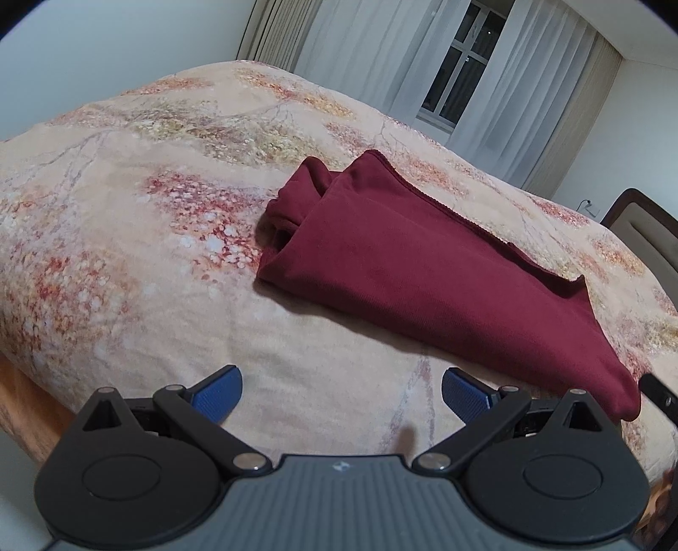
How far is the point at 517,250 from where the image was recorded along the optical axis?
41.6 centimetres

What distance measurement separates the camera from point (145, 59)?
110.1cm

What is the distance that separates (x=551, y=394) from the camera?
0.212 metres

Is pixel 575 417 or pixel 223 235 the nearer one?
pixel 575 417

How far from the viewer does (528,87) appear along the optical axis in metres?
2.031

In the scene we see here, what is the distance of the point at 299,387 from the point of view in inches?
6.36

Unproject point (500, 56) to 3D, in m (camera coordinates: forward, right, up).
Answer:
(1.911, 1.383, 2.092)

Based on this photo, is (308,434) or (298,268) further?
(298,268)

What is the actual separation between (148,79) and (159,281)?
1918mm

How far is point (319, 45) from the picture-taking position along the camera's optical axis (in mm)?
2067

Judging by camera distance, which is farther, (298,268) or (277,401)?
(298,268)

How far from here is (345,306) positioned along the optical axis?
198 millimetres

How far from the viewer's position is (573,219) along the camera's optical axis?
2.805ft

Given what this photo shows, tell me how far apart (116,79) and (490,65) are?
279.4cm

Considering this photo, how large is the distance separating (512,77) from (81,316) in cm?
318.2

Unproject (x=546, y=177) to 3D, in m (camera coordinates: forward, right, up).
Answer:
(2.494, 2.013, 1.152)

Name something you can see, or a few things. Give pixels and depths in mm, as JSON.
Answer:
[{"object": "floral bedspread", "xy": [126, 254], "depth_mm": 157}, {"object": "dark red garment", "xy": [423, 271], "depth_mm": 225}]

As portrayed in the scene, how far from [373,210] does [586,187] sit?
9.668 feet
